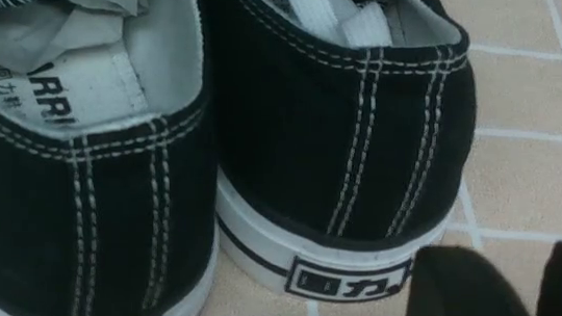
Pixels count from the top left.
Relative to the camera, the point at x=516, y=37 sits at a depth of 33.3 centimeters.
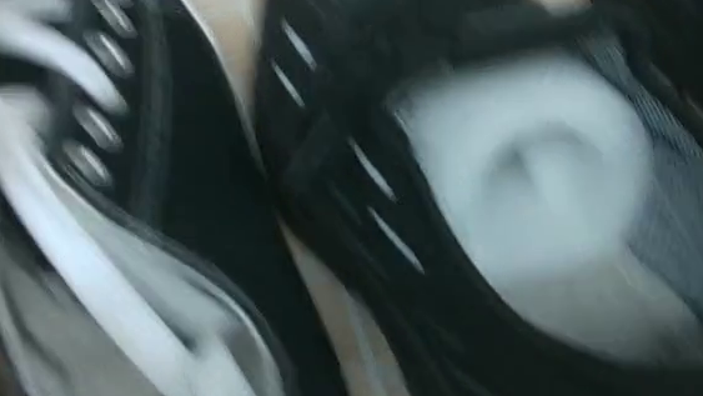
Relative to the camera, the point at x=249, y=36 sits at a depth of 40.6 centimeters.
